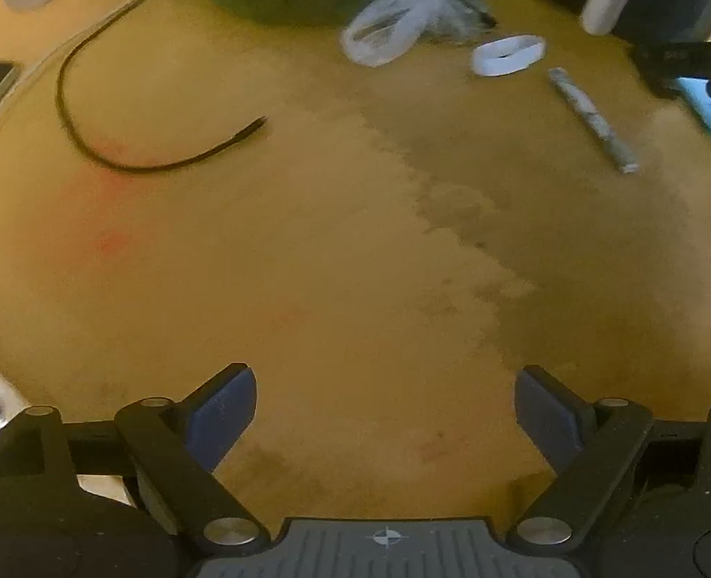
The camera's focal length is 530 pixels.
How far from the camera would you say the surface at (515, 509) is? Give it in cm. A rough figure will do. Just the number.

26

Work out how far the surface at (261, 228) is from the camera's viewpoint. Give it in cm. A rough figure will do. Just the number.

32

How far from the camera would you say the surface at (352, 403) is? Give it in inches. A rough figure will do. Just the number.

11

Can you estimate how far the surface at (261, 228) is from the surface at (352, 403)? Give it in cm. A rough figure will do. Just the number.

12

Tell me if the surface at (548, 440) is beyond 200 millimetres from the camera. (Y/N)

N.

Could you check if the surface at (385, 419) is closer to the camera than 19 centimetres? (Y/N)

N.

